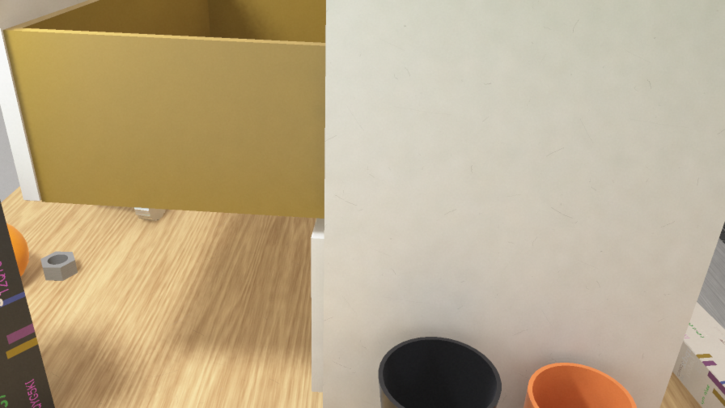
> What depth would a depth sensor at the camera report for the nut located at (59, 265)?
approx. 65 centimetres
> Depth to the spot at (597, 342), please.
approx. 44 centimetres
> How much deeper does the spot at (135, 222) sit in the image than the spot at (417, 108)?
approx. 40 centimetres
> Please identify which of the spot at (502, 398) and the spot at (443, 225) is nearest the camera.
the spot at (443, 225)
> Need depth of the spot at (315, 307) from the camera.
approx. 47 centimetres
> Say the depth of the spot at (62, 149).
approx. 42 centimetres
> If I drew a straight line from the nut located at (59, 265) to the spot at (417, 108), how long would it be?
approx. 47 centimetres
